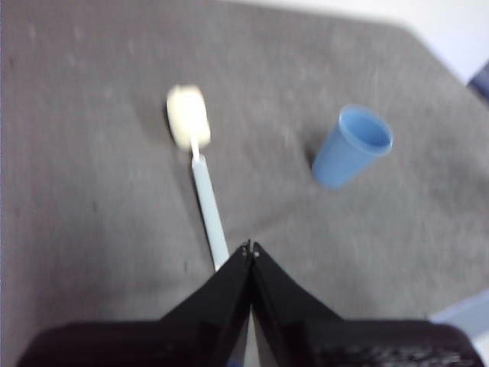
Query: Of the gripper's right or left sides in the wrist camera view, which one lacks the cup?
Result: left
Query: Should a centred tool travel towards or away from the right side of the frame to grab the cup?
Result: towards
